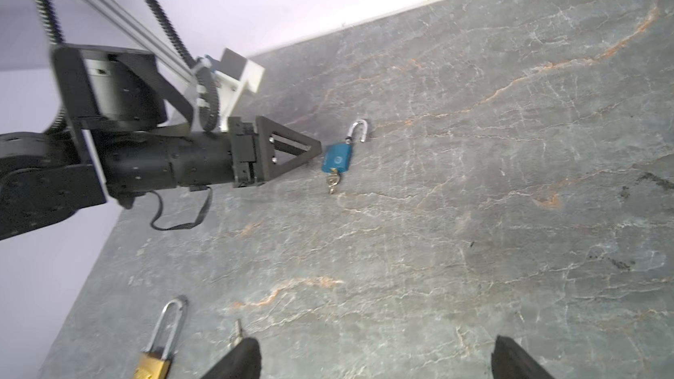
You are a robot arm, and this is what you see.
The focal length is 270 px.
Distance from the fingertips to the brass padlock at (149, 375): 422mm.
